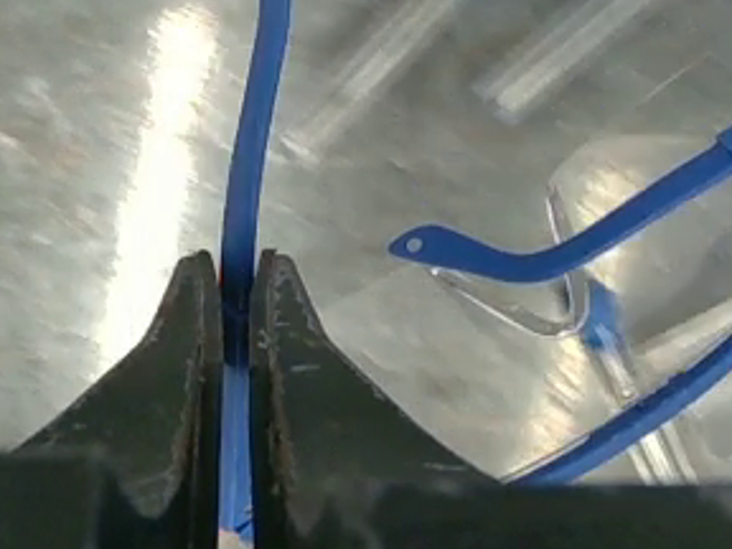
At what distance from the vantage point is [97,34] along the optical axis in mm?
276

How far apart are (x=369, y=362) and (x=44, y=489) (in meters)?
0.274

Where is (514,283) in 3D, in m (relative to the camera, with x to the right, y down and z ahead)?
(0.042, 0.002, 0.298)

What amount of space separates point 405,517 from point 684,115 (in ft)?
0.910

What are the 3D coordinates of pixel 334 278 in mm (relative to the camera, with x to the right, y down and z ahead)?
(-10, 1, 299)

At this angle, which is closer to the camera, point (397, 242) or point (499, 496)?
point (499, 496)

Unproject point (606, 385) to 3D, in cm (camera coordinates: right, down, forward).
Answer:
(7.0, 3.2, 31.1)

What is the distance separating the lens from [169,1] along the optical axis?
0.274 meters

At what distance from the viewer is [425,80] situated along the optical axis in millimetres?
285

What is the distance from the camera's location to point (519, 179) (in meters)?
0.294

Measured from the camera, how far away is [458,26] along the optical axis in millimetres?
281

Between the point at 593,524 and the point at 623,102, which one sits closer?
the point at 593,524

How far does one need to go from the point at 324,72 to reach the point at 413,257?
0.199 feet

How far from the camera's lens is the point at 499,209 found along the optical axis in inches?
11.65

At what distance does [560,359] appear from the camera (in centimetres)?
31.0

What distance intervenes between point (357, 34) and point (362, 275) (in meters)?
0.071

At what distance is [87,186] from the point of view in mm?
288

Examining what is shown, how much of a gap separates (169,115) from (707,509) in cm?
26.3

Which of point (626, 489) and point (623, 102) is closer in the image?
point (626, 489)

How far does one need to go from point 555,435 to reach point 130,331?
13.2 centimetres

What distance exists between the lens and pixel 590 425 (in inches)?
12.40
